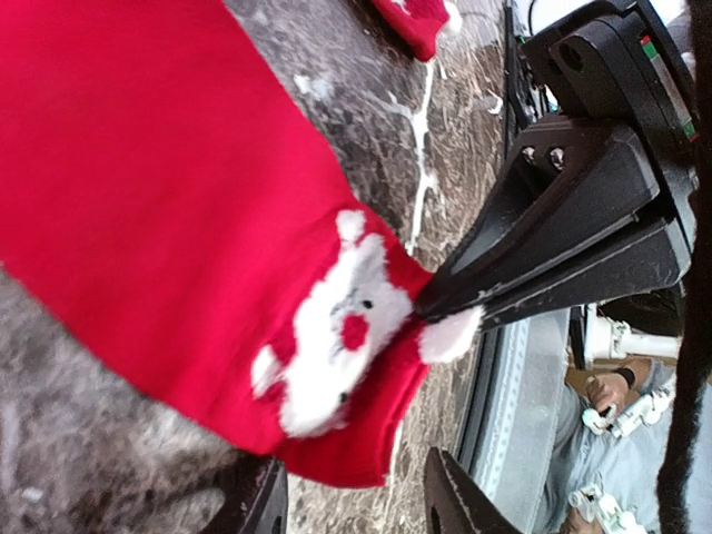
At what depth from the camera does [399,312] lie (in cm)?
11.6

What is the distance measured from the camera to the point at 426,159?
171 millimetres

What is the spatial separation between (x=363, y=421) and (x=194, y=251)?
0.061 meters

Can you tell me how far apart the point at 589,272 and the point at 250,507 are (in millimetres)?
96

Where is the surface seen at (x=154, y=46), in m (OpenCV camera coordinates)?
(-0.041, -0.047, 0.064)

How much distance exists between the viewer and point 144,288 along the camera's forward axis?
0.067 meters

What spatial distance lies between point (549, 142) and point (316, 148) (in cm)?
7.1

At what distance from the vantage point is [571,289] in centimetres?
9.0

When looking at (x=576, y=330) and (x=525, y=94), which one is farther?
(x=576, y=330)

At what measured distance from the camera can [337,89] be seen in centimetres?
12.0

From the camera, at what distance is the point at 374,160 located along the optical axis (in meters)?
0.137

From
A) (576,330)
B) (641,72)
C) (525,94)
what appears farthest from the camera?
(576,330)

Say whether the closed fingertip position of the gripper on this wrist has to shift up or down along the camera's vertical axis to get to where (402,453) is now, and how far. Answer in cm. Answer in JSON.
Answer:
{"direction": "down", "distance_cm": 2.8}

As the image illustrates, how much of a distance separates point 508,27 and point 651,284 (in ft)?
1.394

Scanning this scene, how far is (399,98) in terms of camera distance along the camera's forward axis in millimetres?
154

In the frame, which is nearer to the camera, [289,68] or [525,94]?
[289,68]

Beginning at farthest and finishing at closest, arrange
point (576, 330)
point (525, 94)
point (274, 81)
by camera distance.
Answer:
point (576, 330), point (525, 94), point (274, 81)

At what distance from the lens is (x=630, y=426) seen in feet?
2.283

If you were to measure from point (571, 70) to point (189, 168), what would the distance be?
0.313 ft

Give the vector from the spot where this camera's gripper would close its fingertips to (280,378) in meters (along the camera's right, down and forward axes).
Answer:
(-0.019, -0.024, 0.002)

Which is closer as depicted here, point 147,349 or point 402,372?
point 147,349

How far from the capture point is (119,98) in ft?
0.200

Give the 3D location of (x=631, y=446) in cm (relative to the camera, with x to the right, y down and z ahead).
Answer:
(69.2, 43.3, 68.1)

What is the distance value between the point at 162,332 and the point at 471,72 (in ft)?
0.842

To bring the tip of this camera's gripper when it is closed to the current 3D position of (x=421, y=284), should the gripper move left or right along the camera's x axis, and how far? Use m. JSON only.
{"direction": "right", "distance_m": 0.022}

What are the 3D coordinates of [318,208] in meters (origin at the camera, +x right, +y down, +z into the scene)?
(-0.008, -0.017, 0.104)

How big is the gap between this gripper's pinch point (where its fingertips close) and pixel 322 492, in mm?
32
